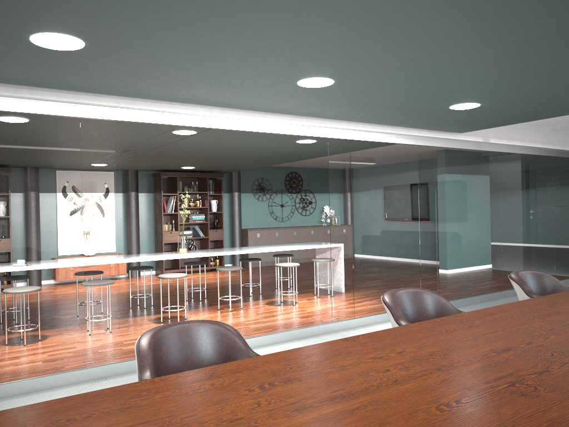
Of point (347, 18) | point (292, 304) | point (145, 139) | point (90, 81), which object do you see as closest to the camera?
point (347, 18)

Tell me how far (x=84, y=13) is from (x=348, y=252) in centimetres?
341

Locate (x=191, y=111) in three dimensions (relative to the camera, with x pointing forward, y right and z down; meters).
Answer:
(3.88, -0.73, -0.80)

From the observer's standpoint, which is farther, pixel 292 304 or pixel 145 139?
pixel 292 304

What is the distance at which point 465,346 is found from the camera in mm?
1663

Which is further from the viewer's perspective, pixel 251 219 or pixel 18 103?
pixel 251 219

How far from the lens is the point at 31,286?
3.33 meters

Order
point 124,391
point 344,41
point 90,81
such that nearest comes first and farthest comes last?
point 124,391 → point 344,41 → point 90,81

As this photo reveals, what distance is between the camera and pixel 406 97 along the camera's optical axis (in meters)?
3.78

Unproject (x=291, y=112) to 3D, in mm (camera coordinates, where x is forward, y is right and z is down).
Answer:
(4251, 60, -875)

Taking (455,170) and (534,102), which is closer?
(534,102)

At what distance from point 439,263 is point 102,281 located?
3729 millimetres

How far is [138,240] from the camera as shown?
936cm

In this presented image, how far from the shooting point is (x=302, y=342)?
174 inches

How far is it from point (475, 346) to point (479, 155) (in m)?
4.90

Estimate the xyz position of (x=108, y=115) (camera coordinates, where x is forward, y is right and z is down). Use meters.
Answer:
(3.60, -1.28, -0.71)

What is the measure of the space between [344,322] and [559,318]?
292cm

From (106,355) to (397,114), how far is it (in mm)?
3142

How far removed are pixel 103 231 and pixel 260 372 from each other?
2.52 m

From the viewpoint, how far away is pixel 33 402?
10.3 ft

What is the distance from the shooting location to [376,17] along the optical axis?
2.20m

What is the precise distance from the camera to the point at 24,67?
2.82 meters

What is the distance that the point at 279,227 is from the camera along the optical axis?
11.4 m
